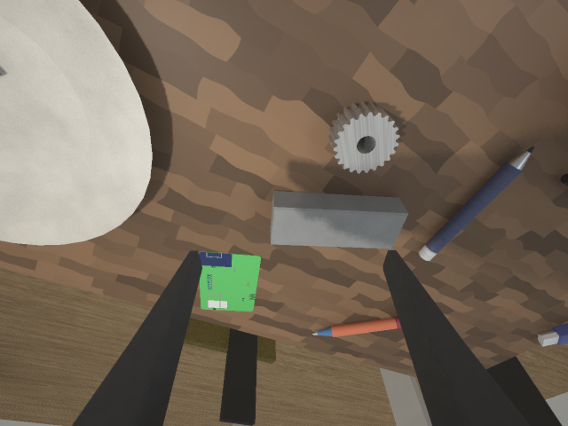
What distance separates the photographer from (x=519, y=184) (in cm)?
21.6

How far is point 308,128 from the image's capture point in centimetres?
18.1

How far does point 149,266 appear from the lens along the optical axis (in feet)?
0.834

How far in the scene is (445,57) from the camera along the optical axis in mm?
159

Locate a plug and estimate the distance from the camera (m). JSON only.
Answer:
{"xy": [555, 335], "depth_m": 0.350}

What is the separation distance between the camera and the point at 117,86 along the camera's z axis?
14.5 centimetres

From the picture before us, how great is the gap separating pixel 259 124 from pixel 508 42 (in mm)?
144

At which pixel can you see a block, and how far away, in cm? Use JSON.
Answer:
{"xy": [335, 220], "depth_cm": 20.2}

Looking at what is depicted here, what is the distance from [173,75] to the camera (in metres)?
0.159

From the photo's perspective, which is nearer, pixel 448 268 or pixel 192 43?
pixel 192 43

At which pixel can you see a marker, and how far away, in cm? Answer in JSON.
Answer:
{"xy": [476, 204], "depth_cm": 21.4}

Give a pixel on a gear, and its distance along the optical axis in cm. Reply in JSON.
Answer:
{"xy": [367, 146], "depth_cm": 17.8}

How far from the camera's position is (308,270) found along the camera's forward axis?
10.52 inches

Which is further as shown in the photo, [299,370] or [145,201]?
[299,370]

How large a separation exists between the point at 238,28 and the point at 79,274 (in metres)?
0.245

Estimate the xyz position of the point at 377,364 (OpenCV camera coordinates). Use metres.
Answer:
(0.131, 0.211, 0.400)

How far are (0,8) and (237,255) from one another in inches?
7.78

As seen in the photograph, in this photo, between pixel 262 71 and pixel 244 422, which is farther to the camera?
pixel 244 422

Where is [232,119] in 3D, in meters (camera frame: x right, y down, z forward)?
(-0.031, -0.057, 0.175)

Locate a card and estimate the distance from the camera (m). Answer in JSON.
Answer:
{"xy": [228, 280], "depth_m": 0.270}

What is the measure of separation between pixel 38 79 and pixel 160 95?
2.41 inches

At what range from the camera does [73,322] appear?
1.949 metres
